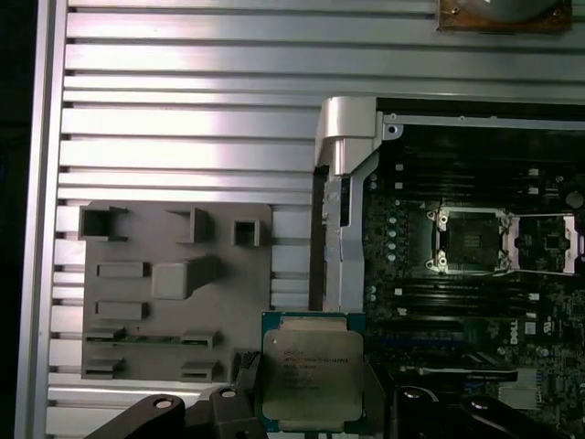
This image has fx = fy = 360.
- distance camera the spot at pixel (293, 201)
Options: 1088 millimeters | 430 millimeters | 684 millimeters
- 430 millimeters
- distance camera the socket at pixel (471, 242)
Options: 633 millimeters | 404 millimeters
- 404 millimeters
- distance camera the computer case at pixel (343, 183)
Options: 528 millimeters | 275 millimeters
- 275 millimeters
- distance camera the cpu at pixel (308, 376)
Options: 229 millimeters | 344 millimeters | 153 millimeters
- 153 millimeters
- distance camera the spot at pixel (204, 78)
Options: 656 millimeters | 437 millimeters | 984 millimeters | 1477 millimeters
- 437 millimeters
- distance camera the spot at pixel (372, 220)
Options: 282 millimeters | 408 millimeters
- 408 millimeters
